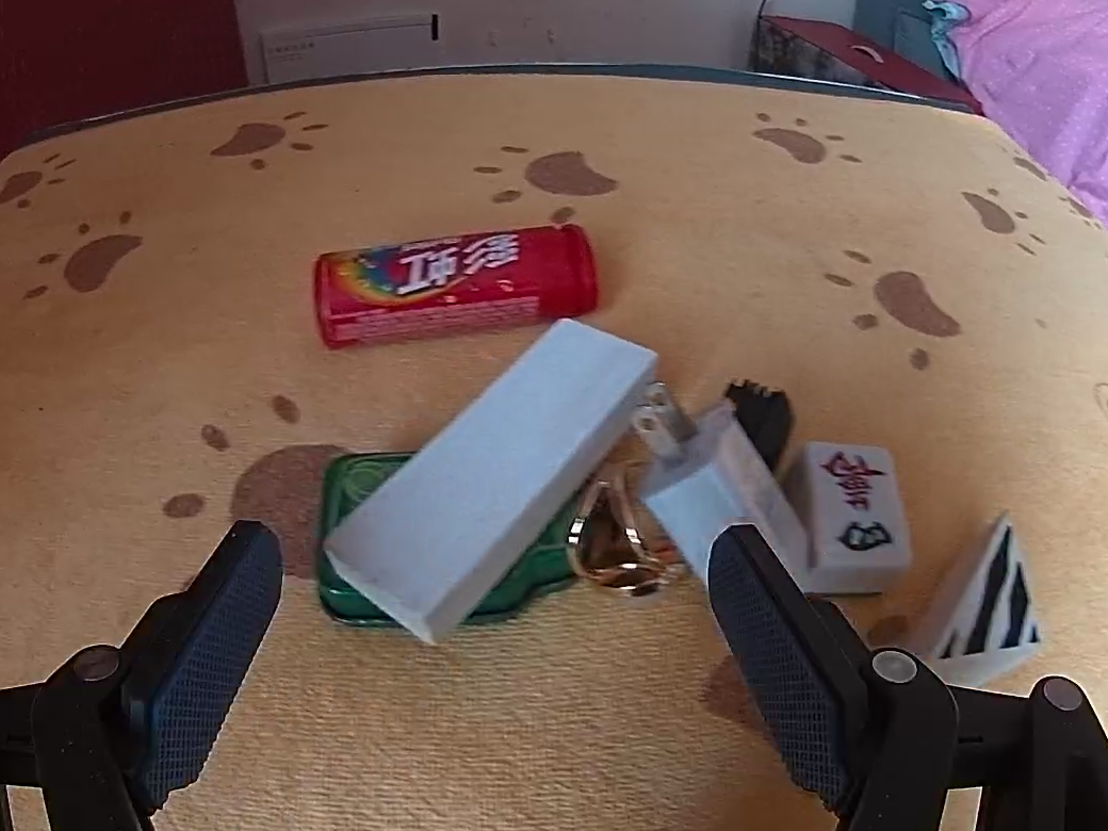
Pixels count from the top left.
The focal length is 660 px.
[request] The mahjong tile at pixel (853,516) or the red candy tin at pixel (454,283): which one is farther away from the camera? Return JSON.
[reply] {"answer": "red candy tin"}
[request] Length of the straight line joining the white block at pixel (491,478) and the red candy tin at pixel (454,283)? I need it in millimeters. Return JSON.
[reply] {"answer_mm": 80}
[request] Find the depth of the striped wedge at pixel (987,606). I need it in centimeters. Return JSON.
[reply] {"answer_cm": 11.5}
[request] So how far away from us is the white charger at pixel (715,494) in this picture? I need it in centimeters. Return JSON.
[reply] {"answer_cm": 13.0}
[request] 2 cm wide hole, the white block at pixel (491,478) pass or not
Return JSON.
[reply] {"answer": false}
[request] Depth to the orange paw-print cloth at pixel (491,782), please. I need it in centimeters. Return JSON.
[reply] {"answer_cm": 12.3}
